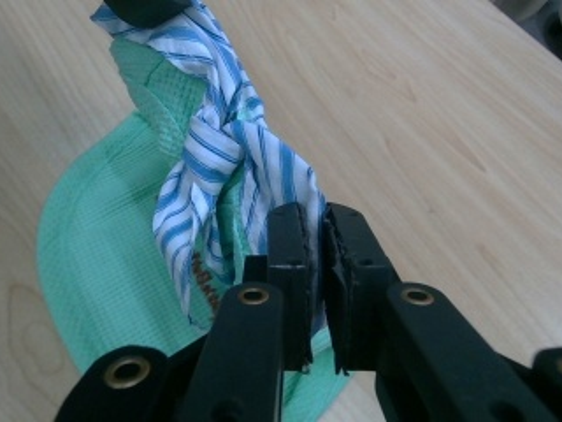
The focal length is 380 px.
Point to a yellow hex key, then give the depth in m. Not in the image.
